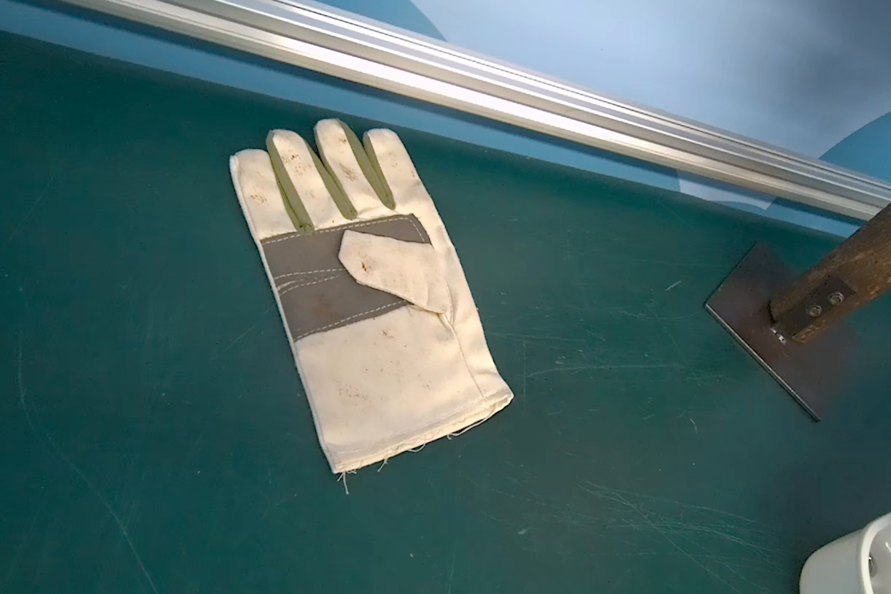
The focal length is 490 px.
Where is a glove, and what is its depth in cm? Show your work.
Position in the image: (394, 363)
Edges: (310, 149), (425, 443)
Apparent size = sqrt((425 - 310)^2 + (443 - 149)^2) = 316 px
Real size ≈ 22.5 cm
Distance = focal length * real size / apparent size = 490 * 22.5 / 316 = 34.9 cm
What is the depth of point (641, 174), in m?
0.49
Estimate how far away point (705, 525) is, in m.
0.35
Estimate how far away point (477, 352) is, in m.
0.34
